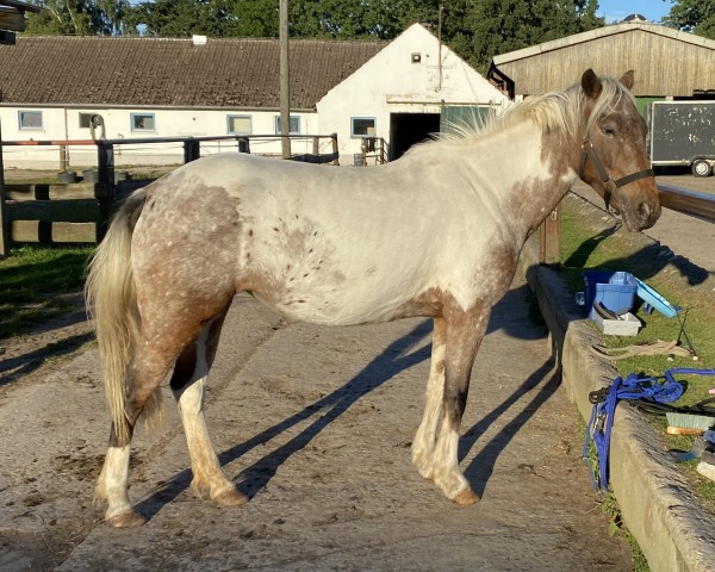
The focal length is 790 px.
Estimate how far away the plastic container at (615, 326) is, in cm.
601.2
